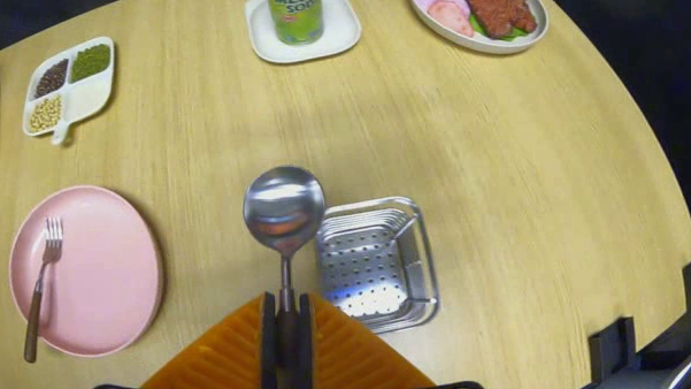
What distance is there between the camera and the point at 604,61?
40.3cm

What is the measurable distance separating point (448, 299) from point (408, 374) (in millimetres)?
255

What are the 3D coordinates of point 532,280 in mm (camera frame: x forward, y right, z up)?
(333, 186, -101)

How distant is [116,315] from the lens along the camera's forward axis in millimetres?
311

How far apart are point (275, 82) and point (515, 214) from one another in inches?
12.14

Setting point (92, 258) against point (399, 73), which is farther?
point (399, 73)

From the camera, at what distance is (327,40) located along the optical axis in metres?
0.42

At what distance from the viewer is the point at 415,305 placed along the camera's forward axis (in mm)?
326

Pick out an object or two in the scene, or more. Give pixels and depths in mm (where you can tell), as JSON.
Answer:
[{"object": "metal spoon", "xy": [284, 210]}, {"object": "fork", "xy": [41, 285], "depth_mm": 305}, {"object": "perforated metal cutlery holder", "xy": [376, 262], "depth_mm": 335}, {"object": "pink plate", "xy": [102, 283], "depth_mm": 323}, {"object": "wooden table", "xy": [531, 177], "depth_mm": 363}]

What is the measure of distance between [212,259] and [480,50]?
399 mm

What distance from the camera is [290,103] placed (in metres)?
0.40

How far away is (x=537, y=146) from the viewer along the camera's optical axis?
0.37 m

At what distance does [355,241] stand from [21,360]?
445 mm

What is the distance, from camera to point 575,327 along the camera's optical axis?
12.36 inches

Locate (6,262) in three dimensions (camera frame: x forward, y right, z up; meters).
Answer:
(0.329, -0.419, -0.123)

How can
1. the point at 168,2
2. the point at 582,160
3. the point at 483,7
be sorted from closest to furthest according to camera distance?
the point at 582,160
the point at 483,7
the point at 168,2

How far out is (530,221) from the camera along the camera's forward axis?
1.147ft

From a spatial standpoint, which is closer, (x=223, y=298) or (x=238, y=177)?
(x=223, y=298)
